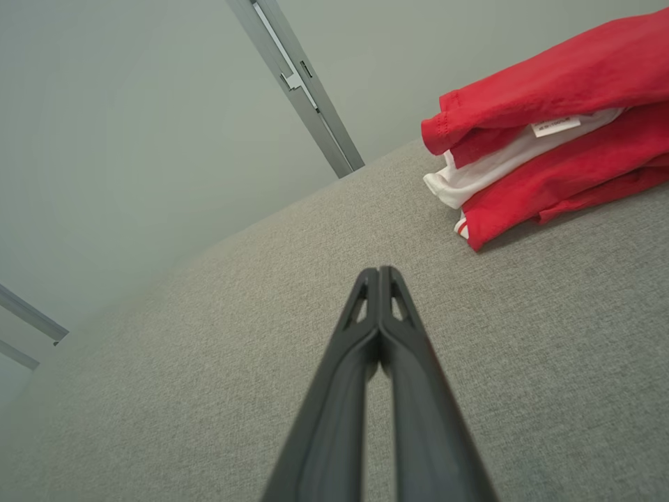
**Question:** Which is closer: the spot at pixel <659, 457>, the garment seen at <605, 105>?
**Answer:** the spot at pixel <659, 457>

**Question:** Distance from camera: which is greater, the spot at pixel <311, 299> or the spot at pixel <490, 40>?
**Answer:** the spot at pixel <490, 40>

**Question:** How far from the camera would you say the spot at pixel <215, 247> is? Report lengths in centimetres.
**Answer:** around 51.1 centimeters

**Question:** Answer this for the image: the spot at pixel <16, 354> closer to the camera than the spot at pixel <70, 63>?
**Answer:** nope

